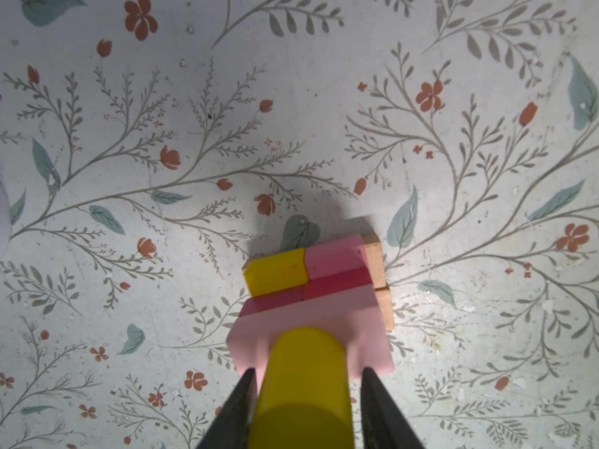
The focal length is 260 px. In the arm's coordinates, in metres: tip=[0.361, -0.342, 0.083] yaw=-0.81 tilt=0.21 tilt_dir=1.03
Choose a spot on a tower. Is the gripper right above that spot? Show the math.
Tower: pixel (331, 261)
Going straight down, the gripper lands at: (305, 386)
Error right in the picture ≈ 0.010 m
Error up in the picture ≈ 0.031 m
Picture right, in the arm's axes = (cos(yaw), sin(yaw)) = (cos(-0.81), sin(-0.81)) = (0.689, -0.724)
Picture up, in the arm's axes = (-sin(yaw), cos(yaw)) = (0.724, 0.689)
Move = error right × picture right + error up × picture up = 0.010 × (0.689, -0.724) + 0.031 × (0.724, 0.689) = (0.029, 0.014) m
Target = tip + move = (0.361, -0.342) + (0.029, 0.014) = (0.390, -0.328) m
Distance to move = √(0.029² + 0.014²) = 0.032 m
Lined up (within 0.02 m)? 0.032 ≥ 0.02, so no
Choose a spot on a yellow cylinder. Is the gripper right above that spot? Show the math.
Yellow cylinder: pixel (304, 388)
Going straight down, the gripper lands at: (305, 386)
Error right in the picture ≈ 0.000 m
Error up in the picture ≈ 0.018 m
Picture right, in the arm's axes = (cos(yaw), sin(yaw)) = (cos(-0.81), sin(-0.81)) = (0.689, -0.724)
Picture up, in the arm's axes = (-sin(yaw), cos(yaw)) = (0.724, 0.689)
Move = error right × picture right + error up × picture up = 0.000 × (0.689, -0.724) + 0.018 × (0.724, 0.689) = (0.013, 0.012) m
Target = tip + move = (0.361, -0.342) + (0.013, 0.012) = (0.374, -0.330) m
Distance to move = √(0.013² + 0.012²) = 0.018 m
Lined up (within 0.02 m)? 0.018 < 0.02, so yes
